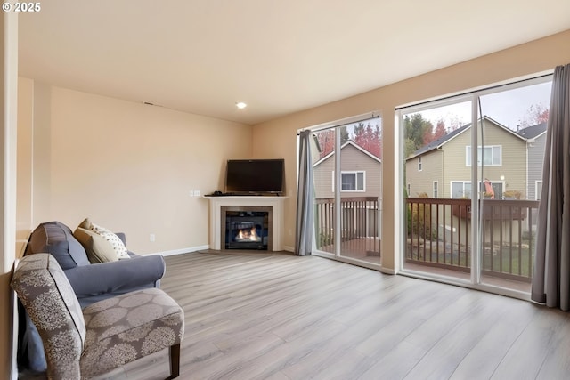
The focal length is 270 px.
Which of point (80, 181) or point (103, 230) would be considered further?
point (80, 181)

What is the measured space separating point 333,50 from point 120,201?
3.83 meters

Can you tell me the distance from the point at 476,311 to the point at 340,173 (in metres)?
2.64

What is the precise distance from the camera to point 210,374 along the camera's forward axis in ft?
5.64

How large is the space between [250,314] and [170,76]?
9.69 ft

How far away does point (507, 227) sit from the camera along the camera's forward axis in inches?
121

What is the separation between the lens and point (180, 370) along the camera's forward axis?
5.73ft

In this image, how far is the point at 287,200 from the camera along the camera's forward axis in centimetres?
540

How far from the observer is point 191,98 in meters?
4.25

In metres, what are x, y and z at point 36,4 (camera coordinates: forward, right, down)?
(2.04, -1.88, -1.40)

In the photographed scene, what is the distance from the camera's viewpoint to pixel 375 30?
7.91ft

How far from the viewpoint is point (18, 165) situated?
3426 mm

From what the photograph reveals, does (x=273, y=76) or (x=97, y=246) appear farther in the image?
(x=273, y=76)

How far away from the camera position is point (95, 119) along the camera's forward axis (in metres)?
4.09

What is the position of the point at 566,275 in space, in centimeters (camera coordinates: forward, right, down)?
(246, 256, 78)

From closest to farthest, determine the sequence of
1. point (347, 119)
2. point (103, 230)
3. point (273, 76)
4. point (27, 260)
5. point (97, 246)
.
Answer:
point (27, 260)
point (97, 246)
point (103, 230)
point (273, 76)
point (347, 119)

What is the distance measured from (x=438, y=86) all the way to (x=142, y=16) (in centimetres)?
322

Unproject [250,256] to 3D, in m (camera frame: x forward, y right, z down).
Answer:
(4.85, -0.61, 1.20)

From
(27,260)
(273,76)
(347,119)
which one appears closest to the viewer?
(27,260)

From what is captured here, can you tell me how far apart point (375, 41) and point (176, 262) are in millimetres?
4109

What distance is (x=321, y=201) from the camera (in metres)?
5.03

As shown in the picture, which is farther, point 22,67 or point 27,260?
point 22,67

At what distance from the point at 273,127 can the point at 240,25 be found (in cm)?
327
